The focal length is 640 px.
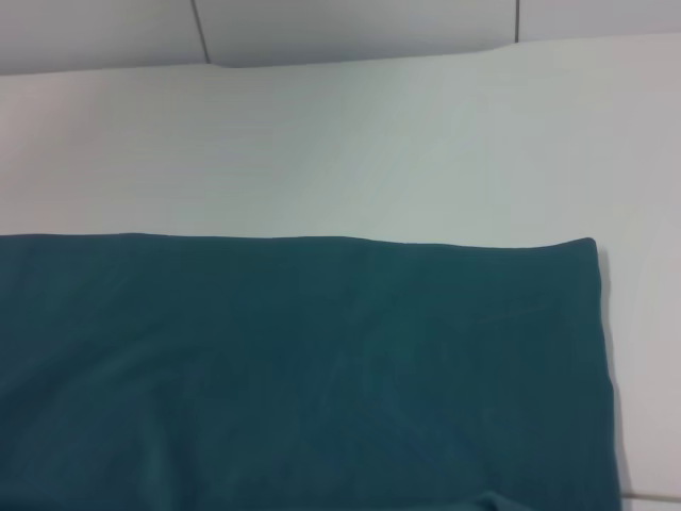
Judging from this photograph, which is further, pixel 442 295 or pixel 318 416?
pixel 442 295

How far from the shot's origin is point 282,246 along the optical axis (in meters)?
0.494

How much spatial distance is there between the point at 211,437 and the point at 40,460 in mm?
95

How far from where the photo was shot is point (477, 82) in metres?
0.700

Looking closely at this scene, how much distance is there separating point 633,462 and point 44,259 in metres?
0.445

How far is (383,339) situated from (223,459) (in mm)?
118

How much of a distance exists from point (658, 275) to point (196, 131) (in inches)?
18.70

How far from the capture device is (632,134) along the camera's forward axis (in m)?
0.563

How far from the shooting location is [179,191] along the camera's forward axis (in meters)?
0.588

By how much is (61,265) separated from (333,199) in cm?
22.2

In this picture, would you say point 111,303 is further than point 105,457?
Yes

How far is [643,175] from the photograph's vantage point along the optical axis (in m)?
0.509

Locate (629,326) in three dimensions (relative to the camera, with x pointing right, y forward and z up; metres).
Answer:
(0.165, 0.381, -0.040)

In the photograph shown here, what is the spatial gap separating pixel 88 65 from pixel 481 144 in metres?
0.593

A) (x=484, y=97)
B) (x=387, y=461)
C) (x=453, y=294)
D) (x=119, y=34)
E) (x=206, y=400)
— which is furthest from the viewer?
(x=119, y=34)

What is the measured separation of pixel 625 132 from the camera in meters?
0.568

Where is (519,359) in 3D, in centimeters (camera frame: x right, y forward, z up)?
(9.9, 37.0, -5.8)

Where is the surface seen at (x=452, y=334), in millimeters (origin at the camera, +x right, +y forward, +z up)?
(65, 394, -47)

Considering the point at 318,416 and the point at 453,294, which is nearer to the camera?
the point at 318,416

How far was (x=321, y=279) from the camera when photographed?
1.491 feet

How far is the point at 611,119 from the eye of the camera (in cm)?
59.0

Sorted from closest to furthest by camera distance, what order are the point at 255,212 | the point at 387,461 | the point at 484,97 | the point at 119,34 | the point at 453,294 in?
the point at 387,461 < the point at 453,294 < the point at 255,212 < the point at 484,97 < the point at 119,34

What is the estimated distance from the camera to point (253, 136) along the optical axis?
0.661 meters
